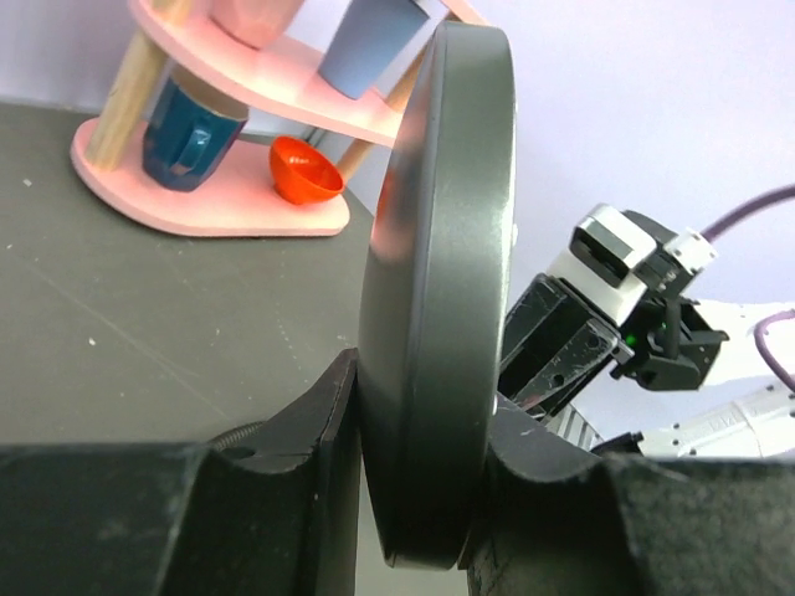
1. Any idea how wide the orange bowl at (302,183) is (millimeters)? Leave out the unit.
99
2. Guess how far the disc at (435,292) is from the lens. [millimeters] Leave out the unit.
71
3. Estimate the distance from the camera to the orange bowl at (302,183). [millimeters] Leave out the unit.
630
